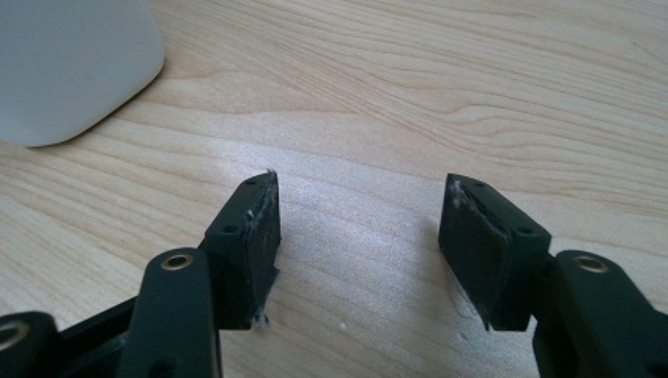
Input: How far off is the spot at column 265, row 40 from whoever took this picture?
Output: 15.6 centimetres
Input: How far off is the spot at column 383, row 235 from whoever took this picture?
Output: 11.0 centimetres
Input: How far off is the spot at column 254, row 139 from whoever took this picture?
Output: 12.8 centimetres
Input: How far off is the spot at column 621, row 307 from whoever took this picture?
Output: 5.3 centimetres
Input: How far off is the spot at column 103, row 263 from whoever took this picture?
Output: 10.4 centimetres
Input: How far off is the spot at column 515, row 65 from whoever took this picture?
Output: 14.9 centimetres
